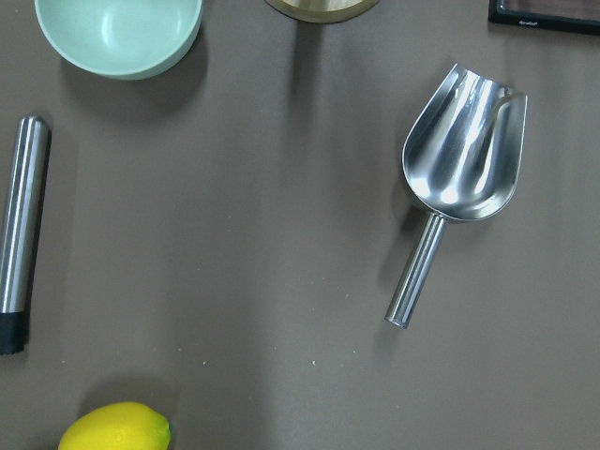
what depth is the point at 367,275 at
39.1 cm
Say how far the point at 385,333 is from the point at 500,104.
22.9 cm
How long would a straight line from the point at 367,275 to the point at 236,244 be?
12.2 cm
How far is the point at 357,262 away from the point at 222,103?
19.0 cm
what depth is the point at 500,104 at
38.8 cm
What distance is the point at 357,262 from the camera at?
39.1 cm
